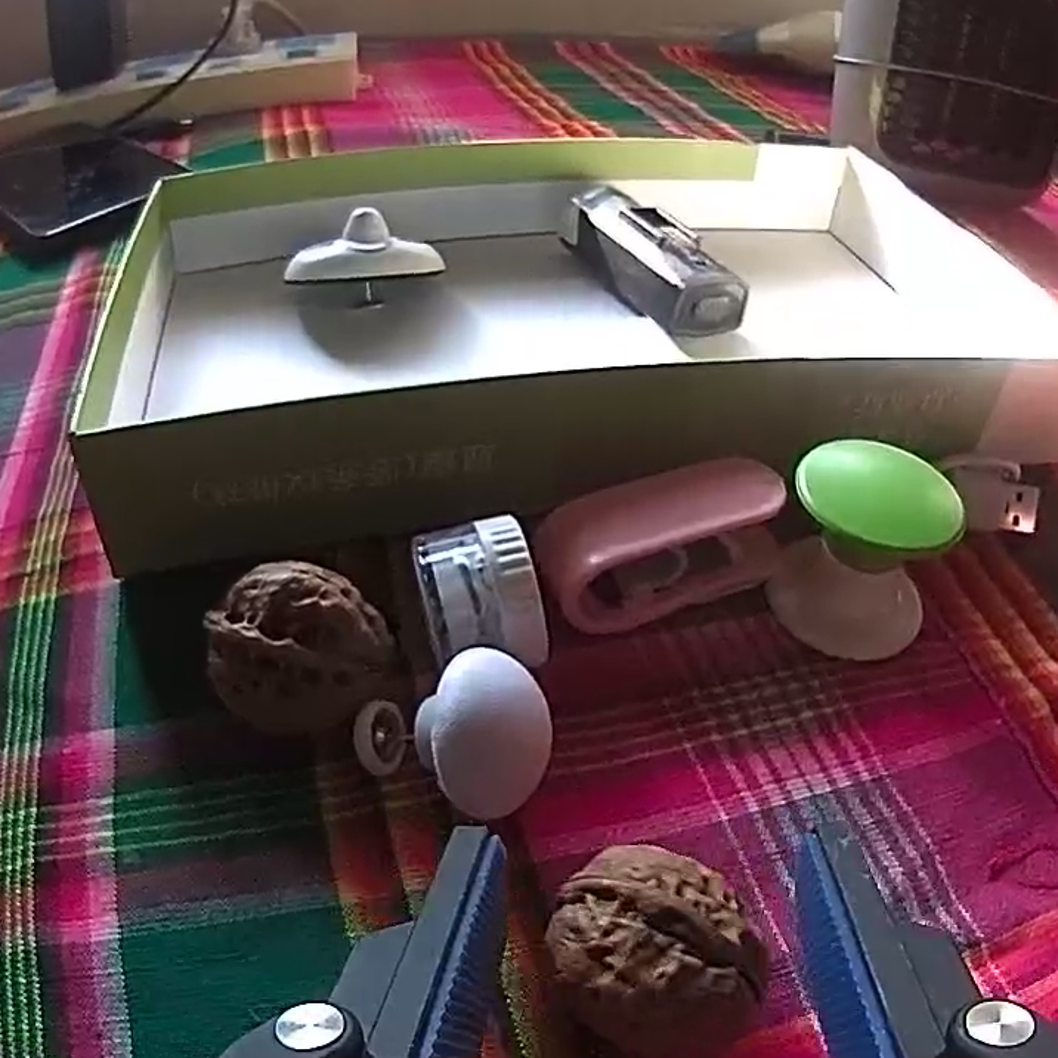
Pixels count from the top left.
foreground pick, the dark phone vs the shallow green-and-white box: the shallow green-and-white box
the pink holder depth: 6.4 inches
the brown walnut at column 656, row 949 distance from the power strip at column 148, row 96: 18.6 inches
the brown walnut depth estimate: 4.4 inches
